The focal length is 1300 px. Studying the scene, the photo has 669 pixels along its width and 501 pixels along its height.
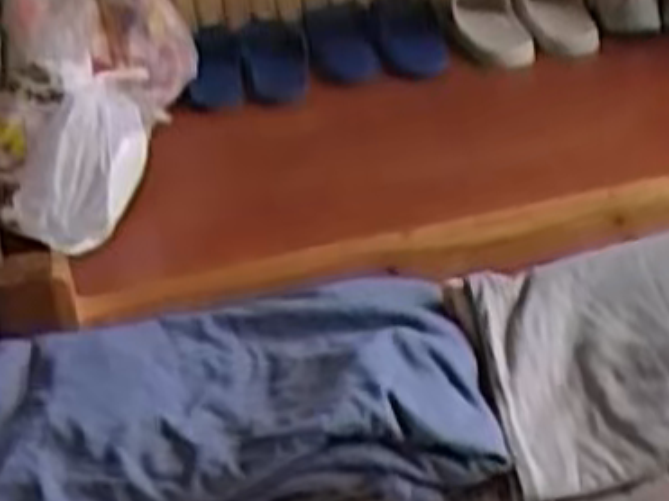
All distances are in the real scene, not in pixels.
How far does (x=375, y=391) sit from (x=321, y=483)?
51 mm

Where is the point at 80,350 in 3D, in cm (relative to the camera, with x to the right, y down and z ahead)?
(-13.3, 5.3, 70.5)

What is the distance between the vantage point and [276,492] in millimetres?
612

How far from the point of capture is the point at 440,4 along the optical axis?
2.293 meters

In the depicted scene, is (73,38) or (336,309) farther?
(73,38)

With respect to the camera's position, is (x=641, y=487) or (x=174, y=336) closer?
(x=641, y=487)

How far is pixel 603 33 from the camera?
215.1 cm

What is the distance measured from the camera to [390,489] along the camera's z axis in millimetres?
614

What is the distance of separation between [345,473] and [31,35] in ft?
4.994

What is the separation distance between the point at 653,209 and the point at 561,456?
22.6 centimetres

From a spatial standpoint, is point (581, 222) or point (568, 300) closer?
point (568, 300)

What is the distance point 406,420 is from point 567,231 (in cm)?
23.4

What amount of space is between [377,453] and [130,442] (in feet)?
0.398

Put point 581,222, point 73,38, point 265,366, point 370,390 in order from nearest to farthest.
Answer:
point 370,390 → point 265,366 → point 581,222 → point 73,38

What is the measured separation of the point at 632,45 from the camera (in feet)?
7.075

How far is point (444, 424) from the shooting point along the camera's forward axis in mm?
615

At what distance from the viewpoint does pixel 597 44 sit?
2190 mm

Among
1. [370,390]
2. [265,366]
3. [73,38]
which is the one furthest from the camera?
[73,38]

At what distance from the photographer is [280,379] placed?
665 mm

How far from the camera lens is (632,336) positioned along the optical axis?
2.231 ft

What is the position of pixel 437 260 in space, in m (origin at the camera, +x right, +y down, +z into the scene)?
(0.063, 0.006, 0.793)

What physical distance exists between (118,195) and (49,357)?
116.3 centimetres

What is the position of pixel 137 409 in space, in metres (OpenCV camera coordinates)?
(-0.096, 0.078, 0.653)
